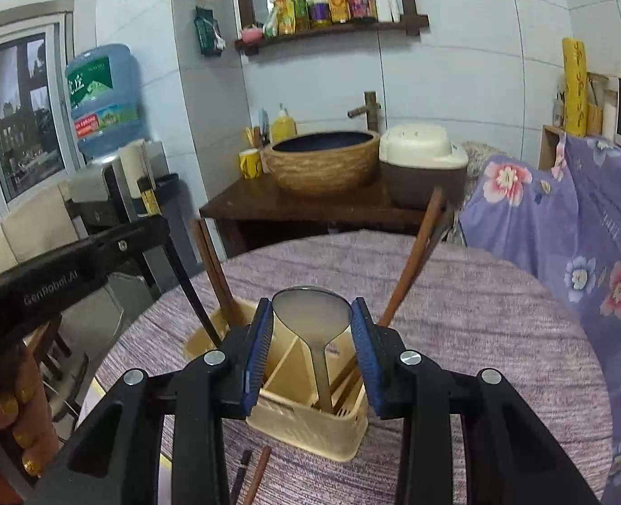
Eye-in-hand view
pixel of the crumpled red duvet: Not visible.
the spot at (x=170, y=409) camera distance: 6.7 cm.
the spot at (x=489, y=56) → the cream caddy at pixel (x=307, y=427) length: 120.5 cm.
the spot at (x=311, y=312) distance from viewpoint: 12.5 cm.
